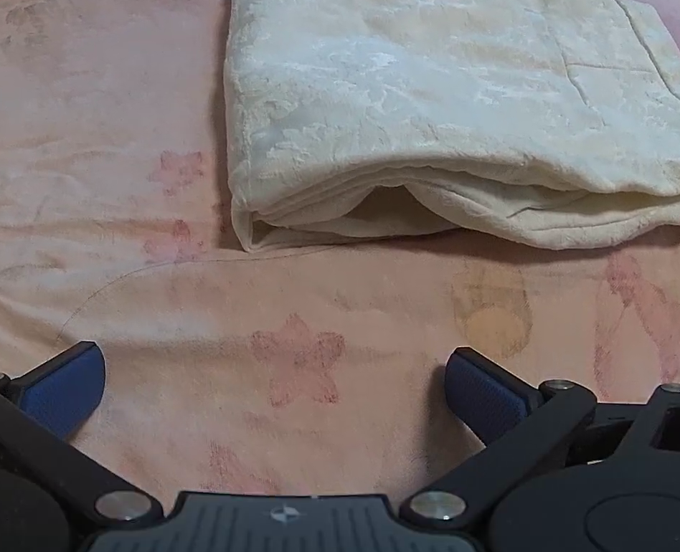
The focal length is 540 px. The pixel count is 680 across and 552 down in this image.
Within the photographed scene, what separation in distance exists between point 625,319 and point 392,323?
3.70 inches

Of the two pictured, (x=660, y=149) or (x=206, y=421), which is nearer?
(x=206, y=421)

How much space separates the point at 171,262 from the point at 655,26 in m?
0.321

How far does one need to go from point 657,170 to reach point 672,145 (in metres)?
0.031

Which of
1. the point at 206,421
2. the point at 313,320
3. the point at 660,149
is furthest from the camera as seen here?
the point at 660,149

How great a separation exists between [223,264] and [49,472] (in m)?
0.112

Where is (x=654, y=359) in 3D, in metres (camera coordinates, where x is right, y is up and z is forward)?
(0.118, -0.033, 0.174)

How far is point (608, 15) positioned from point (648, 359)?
0.226m

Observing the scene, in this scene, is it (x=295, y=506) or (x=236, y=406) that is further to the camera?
(x=236, y=406)

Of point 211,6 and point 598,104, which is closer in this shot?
point 598,104

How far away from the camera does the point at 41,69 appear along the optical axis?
23.9cm

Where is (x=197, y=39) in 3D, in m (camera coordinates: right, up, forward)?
(-0.078, 0.131, 0.271)

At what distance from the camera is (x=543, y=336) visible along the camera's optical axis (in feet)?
0.572

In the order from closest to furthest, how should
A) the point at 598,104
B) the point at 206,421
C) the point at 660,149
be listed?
the point at 206,421
the point at 660,149
the point at 598,104

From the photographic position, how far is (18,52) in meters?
0.249

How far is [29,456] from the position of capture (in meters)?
0.067

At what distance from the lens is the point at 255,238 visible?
0.179 metres

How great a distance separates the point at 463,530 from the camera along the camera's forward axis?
0.062 meters

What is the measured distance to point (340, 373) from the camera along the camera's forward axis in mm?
155

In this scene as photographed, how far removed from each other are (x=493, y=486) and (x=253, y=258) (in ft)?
0.402

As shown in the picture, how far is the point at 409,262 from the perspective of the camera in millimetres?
182

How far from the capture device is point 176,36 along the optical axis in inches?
10.70

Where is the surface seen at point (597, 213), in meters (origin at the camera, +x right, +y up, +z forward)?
(0.093, 0.020, 0.176)
